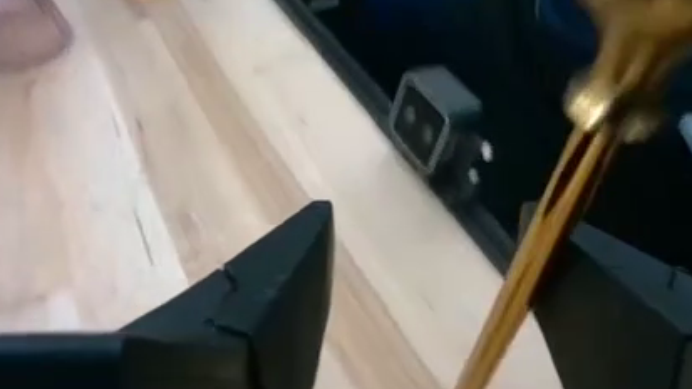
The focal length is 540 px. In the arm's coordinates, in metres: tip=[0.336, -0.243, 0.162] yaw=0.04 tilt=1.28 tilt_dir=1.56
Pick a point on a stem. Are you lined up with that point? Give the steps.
Stem: pixel (535, 260)
Spot straight below the gripper: below the image
Offset right in the image: about 0.013 m
Offset up in the image: about -0.020 m, after correcting for the viewing angle (in raw pixels, the point is above the landing spot)
Image right, in the arm's axes = (cos(yaw), sin(yaw)) = (cos(0.04), sin(0.04)) = (0.999, 0.040)
Image up, in the arm's axes = (-sin(yaw), cos(yaw)) = (-0.040, 0.999)
Move = offset right * image right + offset up * image up = 0.013 * (0.999, 0.040) + (-0.020) * (-0.040, 0.999) = (0.014, -0.019) m
New position = tip + move = (0.336, -0.243) + (0.014, -0.019) = (0.350, -0.262) m
Distance to move = sqrt(0.014^2 + (-0.019)^2) = 0.024 m
Lined up (within 0.02 m)? 0.024 >= 0.02, so no
